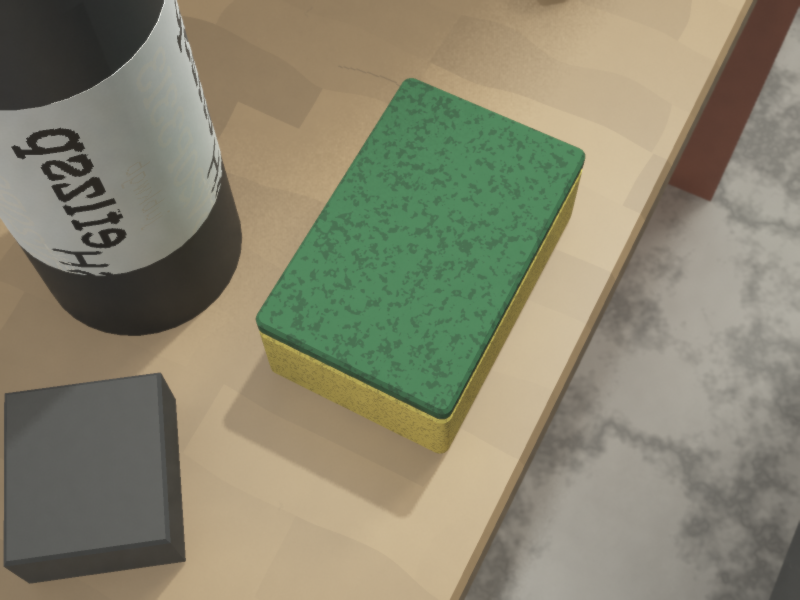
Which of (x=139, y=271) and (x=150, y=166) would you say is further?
(x=139, y=271)

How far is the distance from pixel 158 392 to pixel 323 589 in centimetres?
6.7

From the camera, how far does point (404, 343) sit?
297mm

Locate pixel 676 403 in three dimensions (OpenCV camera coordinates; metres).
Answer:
(0.295, 0.110, 1.244)

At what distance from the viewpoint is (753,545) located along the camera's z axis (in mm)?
1179

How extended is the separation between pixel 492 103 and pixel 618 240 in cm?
6.1

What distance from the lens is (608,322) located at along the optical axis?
4.217ft

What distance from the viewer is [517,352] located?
334 millimetres

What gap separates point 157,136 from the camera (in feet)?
0.865

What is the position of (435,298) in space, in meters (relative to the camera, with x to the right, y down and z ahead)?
(0.009, 0.000, 0.302)

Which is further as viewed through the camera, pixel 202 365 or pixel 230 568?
pixel 202 365

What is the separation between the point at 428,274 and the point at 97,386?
3.62 inches

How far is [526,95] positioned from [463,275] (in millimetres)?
91

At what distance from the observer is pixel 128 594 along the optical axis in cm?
30.7

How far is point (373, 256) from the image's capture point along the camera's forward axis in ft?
1.010

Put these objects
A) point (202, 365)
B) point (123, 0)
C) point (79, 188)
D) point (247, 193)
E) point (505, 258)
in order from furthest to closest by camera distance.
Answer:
point (247, 193) → point (202, 365) → point (505, 258) → point (79, 188) → point (123, 0)

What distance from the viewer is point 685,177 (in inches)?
52.38

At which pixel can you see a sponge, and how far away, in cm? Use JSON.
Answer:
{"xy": [421, 263], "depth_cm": 30.7}
